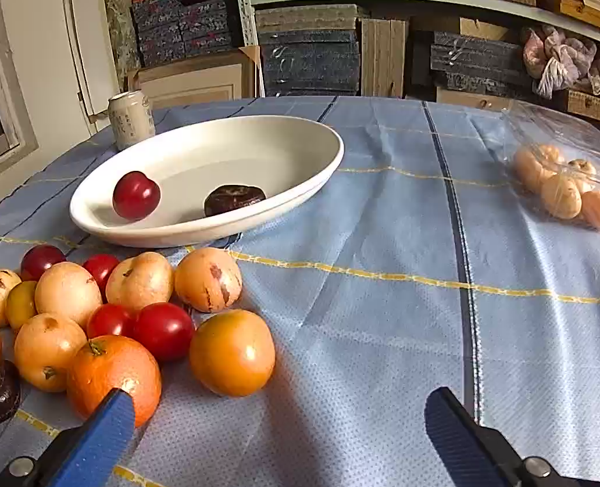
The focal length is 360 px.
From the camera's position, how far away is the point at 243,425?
140 mm

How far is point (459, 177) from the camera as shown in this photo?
331 millimetres

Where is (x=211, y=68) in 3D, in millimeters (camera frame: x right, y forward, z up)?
(-345, 1301, 725)

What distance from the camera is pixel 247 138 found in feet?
1.331

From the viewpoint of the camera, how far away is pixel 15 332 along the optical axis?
0.583 feet

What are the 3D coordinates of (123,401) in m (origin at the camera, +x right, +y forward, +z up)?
(-0.054, 0.092, -0.047)

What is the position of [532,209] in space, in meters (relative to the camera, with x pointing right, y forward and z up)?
(0.214, 0.277, 0.038)

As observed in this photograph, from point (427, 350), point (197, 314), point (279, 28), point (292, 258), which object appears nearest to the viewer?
point (427, 350)

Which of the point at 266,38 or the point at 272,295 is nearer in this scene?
the point at 272,295

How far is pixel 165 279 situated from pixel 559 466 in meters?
0.227

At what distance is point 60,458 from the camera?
0.188 ft

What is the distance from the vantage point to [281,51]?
1284 mm

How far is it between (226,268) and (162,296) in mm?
40

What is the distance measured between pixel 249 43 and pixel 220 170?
119.4 centimetres

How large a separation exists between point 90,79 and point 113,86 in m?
0.140

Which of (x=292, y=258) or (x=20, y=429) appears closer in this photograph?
(x=20, y=429)

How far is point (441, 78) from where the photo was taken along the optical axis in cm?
113.3

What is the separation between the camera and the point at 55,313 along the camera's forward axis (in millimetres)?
167

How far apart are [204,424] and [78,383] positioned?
60mm

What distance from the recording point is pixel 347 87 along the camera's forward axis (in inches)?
51.32

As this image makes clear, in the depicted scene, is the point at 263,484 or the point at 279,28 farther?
the point at 279,28

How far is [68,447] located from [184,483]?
7.5 centimetres

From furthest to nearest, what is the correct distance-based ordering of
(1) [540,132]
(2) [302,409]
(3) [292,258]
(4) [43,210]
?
(4) [43,210] → (1) [540,132] → (3) [292,258] → (2) [302,409]
